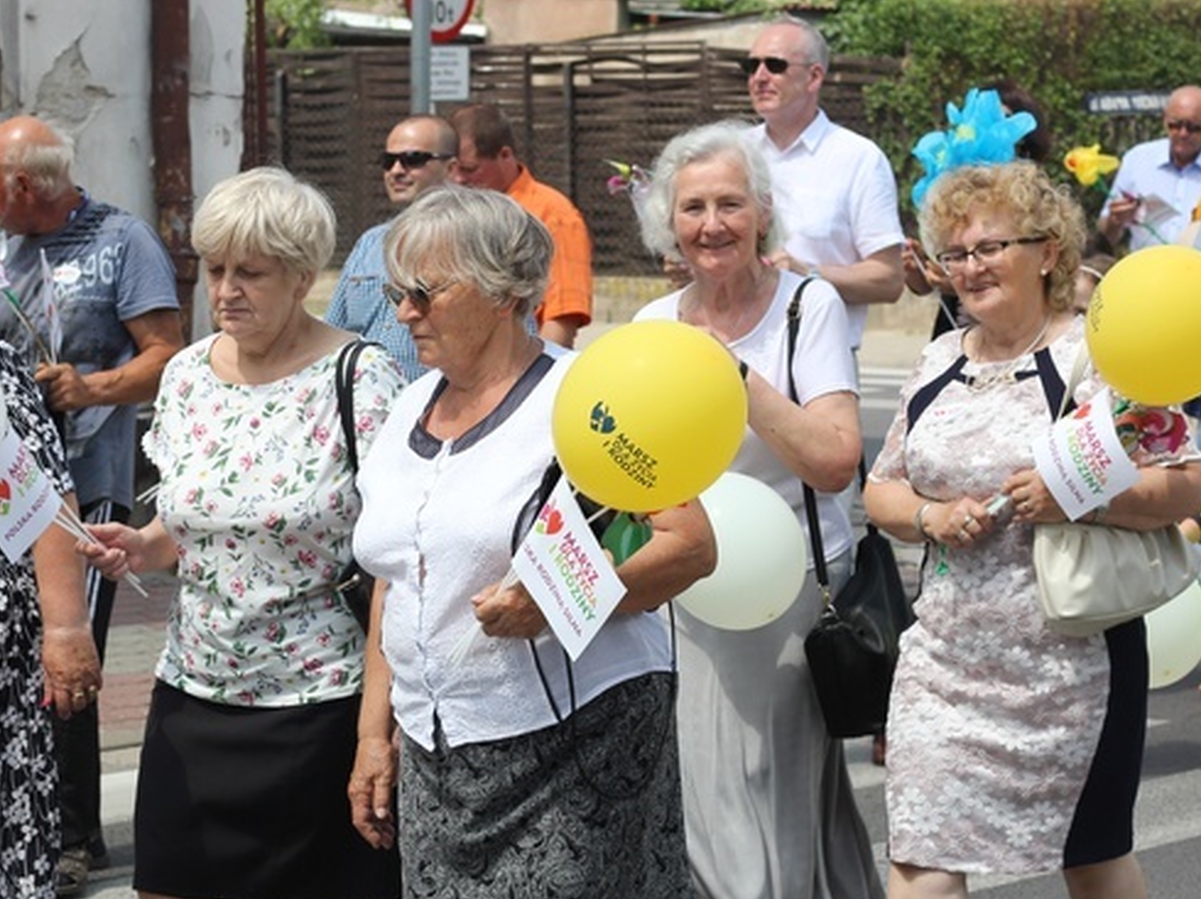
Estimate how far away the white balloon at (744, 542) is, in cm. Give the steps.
Edges: (759, 480), (723, 630)
Real span ≈ 30.5 cm
Span in pixels = √((759 − 723)² + (630 − 480)²) = 154 px
Focal length ≈ 2830 px
Distance = focal length × real span / span in pixels = 2830 × 30.5 / 154 = 560.5 cm
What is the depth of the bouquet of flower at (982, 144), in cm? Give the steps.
Edges: (912, 188), (1037, 124)
Real span ≈ 35.3 cm
Span in pixels = √((1037 − 912)² + (188 − 124)²) = 140 px
Distance = focal length × real span / span in pixels = 2830 × 35.3 / 140 = 713.6 cm
